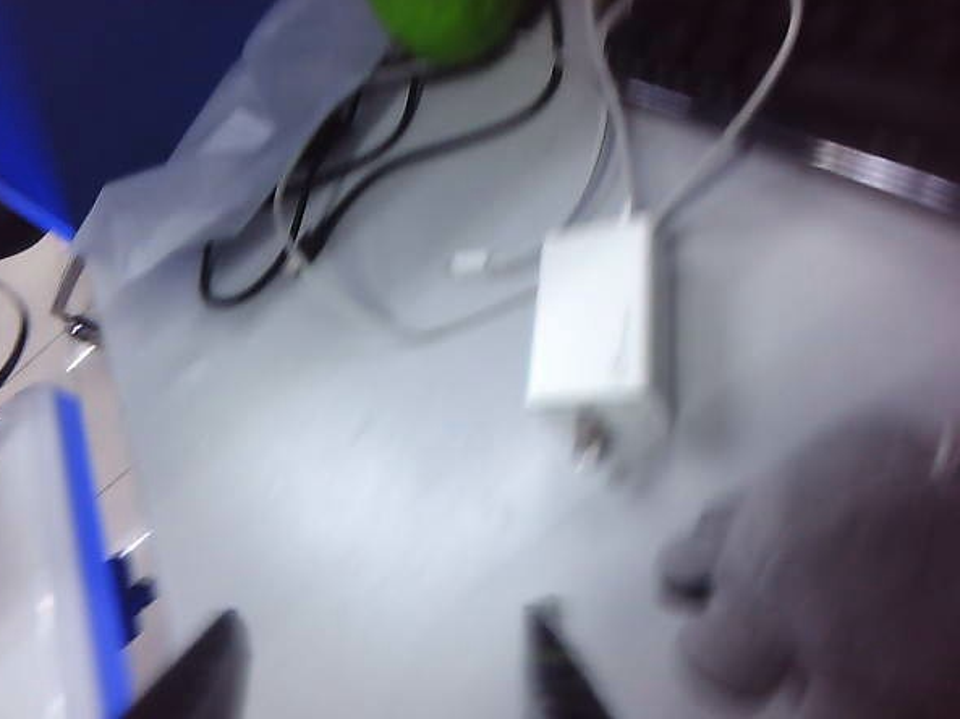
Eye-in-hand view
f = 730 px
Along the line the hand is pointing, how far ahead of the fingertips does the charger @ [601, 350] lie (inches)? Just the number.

5.6

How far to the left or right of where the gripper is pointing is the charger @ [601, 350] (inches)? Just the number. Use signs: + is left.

-2.2

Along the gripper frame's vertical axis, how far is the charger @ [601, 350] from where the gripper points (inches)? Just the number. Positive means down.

2.1

